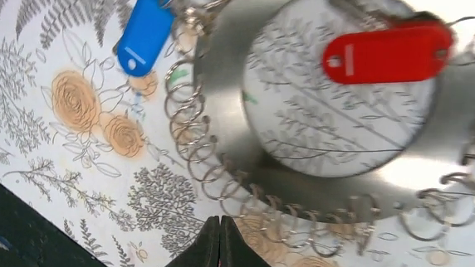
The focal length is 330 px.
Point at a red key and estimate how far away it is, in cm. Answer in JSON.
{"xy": [388, 52], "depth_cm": 13.3}
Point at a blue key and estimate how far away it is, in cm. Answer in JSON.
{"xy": [144, 31], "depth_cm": 17.1}
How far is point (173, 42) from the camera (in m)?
0.173
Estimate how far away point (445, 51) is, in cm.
12.6
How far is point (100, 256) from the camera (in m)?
0.264
